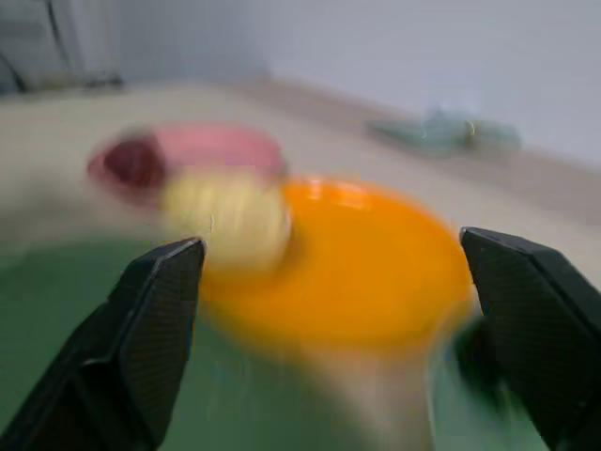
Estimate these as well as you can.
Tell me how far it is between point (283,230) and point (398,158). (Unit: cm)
27.7 centimetres.
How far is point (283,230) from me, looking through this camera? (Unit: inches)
10.1 inches.
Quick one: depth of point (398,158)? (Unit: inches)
18.8 inches.
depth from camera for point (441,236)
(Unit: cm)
29.1 centimetres.
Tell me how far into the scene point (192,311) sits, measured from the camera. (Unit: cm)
8.9 centimetres.
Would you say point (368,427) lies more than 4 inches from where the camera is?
Yes.
